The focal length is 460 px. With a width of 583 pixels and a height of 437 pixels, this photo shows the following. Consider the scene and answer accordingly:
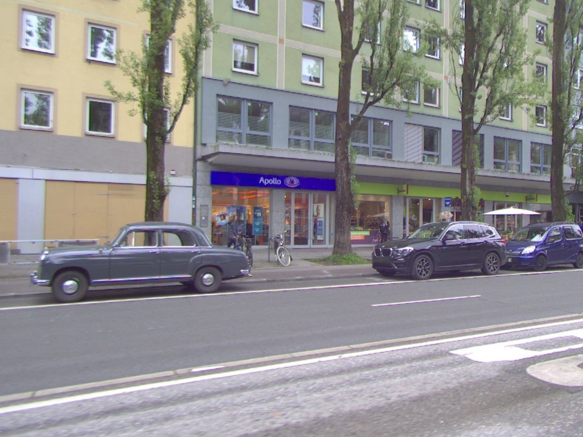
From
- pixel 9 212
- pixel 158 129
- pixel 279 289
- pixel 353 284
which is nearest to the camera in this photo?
pixel 279 289

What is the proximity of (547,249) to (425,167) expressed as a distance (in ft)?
33.4

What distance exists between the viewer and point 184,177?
21.3 meters

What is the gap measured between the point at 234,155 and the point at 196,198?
2.55 meters

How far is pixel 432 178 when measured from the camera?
26.9 m

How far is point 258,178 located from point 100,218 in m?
6.97

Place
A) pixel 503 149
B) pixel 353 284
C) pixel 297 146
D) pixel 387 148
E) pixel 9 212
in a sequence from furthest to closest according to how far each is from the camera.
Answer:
pixel 503 149 → pixel 387 148 → pixel 297 146 → pixel 9 212 → pixel 353 284

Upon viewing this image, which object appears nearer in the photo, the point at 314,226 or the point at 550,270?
the point at 550,270

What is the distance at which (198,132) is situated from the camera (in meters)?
21.7

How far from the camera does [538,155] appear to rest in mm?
30879

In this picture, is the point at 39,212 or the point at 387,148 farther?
the point at 387,148

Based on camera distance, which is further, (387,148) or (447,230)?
(387,148)

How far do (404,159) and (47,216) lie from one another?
16.6 m

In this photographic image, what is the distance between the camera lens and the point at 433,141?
27.5 metres

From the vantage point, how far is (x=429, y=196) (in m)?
26.9

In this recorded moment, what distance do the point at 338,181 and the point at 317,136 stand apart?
6.75 m

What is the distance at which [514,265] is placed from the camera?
1571 cm

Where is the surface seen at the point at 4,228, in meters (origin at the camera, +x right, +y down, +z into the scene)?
(-10.79, 0.34, 18.87)

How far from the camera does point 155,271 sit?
10.1 m

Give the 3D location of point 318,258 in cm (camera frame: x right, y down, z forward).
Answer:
(109, 149, 1758)

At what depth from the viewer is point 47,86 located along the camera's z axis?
765 inches

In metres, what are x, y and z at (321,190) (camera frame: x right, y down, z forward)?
(1.62, -1.43, 24.20)

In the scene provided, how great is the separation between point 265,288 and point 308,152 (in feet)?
39.4
